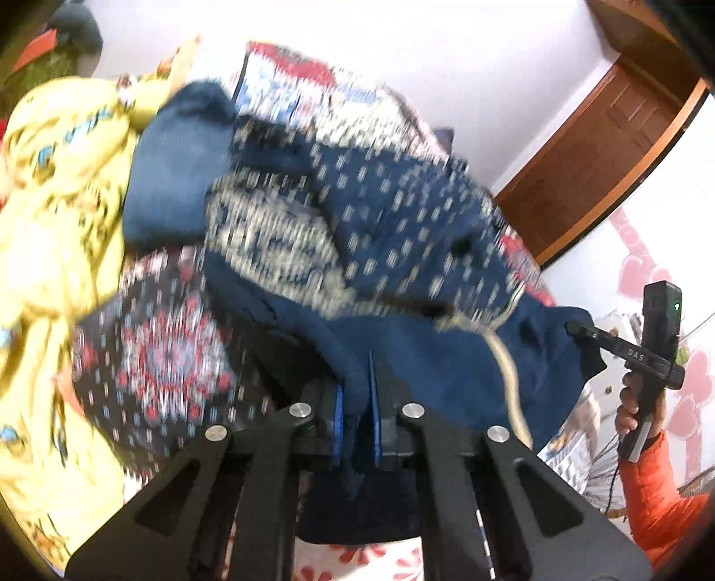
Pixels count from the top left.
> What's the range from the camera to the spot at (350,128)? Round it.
43 cm
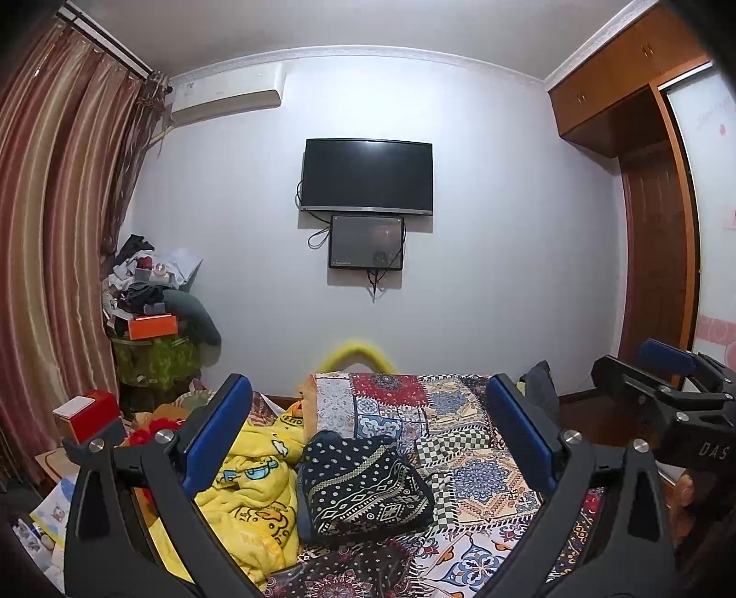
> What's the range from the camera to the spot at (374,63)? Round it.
135 cm
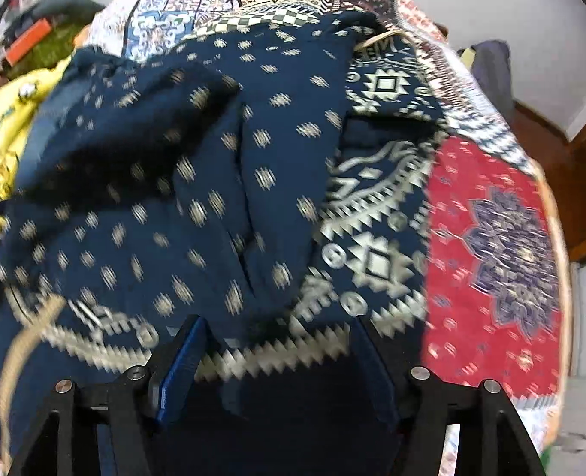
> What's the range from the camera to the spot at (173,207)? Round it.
14 cm
